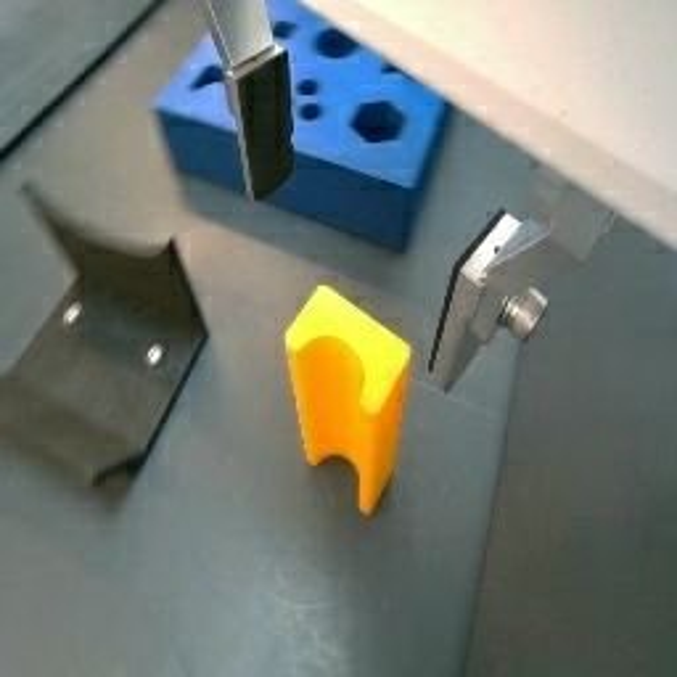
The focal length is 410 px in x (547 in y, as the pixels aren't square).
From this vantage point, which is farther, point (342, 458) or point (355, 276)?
point (355, 276)

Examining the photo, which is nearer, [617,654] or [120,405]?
[617,654]

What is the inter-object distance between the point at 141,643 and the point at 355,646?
11.4cm

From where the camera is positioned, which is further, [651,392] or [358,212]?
[358,212]

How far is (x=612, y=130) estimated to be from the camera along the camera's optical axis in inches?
2.40

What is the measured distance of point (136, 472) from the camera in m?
0.26

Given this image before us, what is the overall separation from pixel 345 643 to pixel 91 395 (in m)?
0.20

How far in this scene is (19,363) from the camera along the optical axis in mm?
290

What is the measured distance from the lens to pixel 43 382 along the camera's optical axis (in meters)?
0.28

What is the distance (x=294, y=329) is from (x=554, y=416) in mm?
154

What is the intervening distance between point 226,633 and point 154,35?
50.5 centimetres

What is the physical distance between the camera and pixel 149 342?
29.3 cm

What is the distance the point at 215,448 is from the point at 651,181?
0.809 ft

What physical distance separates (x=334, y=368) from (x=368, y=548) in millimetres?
92

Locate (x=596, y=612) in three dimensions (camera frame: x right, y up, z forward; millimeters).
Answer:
(110, -85, 169)

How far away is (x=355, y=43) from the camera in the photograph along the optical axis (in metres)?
0.38

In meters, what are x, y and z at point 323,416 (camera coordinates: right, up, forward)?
(-0.004, -0.031, 0.220)

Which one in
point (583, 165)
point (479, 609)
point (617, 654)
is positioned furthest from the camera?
point (479, 609)

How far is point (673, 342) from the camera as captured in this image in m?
0.20

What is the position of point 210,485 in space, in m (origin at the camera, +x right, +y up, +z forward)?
(-0.074, -0.068, 0.254)

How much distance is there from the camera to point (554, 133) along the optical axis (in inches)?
2.62

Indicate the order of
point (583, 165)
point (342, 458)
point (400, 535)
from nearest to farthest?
point (583, 165), point (400, 535), point (342, 458)

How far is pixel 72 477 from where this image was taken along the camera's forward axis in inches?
10.22
